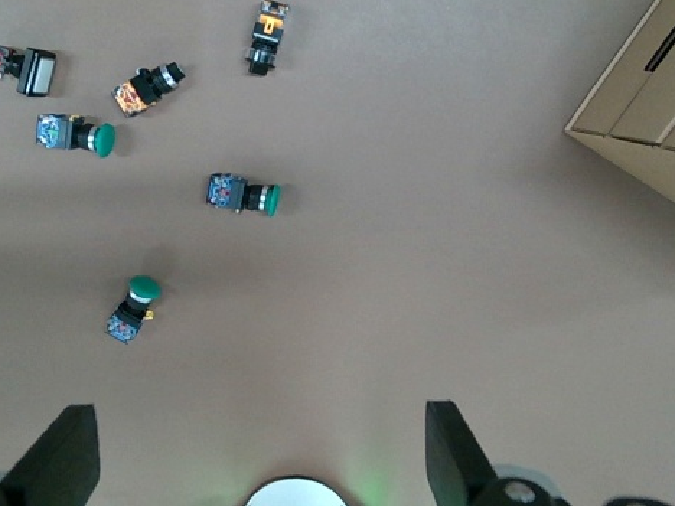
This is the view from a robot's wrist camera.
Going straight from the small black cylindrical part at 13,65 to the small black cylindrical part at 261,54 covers 27 cm.
